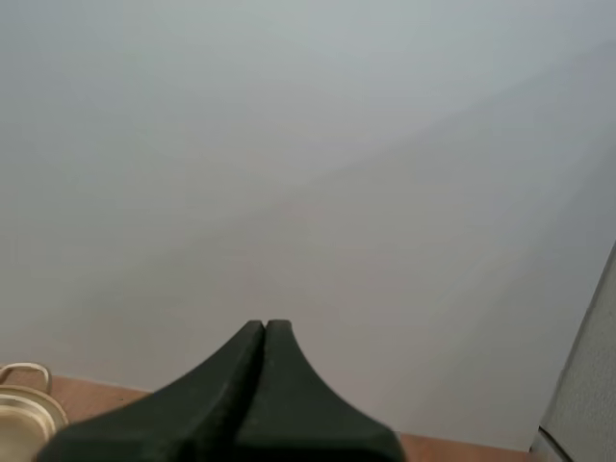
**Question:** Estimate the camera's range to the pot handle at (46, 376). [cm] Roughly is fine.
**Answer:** ~39cm

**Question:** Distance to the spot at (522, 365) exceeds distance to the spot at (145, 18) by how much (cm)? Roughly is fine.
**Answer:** ~13cm

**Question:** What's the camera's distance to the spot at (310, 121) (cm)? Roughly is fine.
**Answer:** ~43cm

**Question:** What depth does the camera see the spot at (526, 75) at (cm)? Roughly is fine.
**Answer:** ~43cm

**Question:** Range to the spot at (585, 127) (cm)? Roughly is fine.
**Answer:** ~44cm

